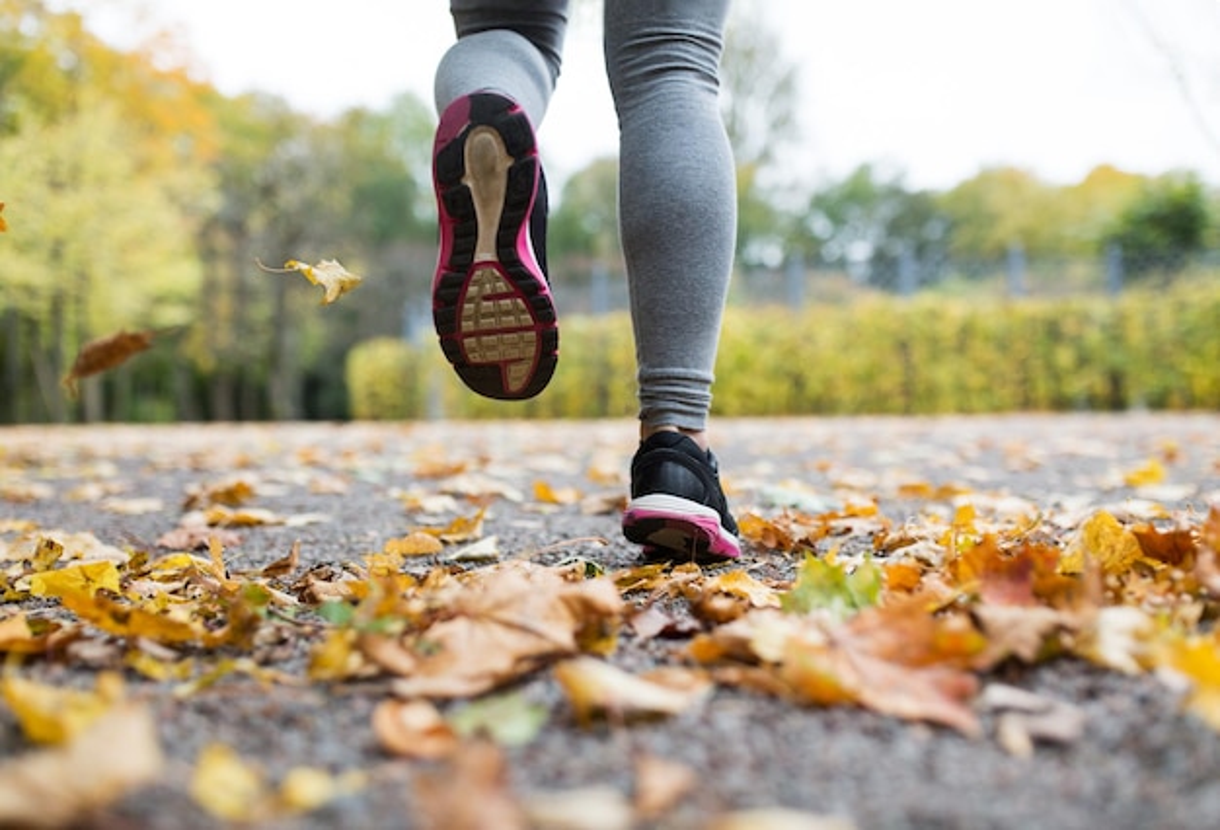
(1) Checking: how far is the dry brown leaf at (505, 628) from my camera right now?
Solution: 105.8 centimetres
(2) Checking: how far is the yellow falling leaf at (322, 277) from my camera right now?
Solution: 133.9 centimetres
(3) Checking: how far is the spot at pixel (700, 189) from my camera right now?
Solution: 135.0 centimetres
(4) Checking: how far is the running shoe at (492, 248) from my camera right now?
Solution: 128.0 centimetres
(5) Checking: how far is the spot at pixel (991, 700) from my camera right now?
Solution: 97.6 centimetres
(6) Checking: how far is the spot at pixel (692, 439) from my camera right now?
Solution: 137.0 centimetres
